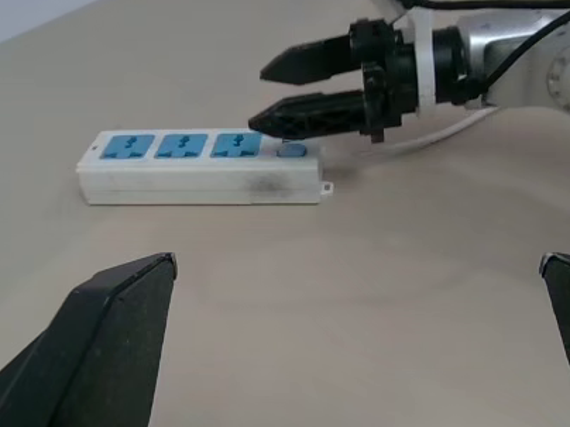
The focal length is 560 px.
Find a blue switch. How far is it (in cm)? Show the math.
Position in the image: (124, 145)
Opposite edges: (107, 146), (150, 146)
Apparent span = 150 - 107 = 43 px
Physical span ~ 3.2 cm
Depth = focal length * physical span / apparent span = 560 * 3.2 / 43 = 41.7 cm
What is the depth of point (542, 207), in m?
0.377
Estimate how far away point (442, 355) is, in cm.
28.9
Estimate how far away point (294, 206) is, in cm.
39.6
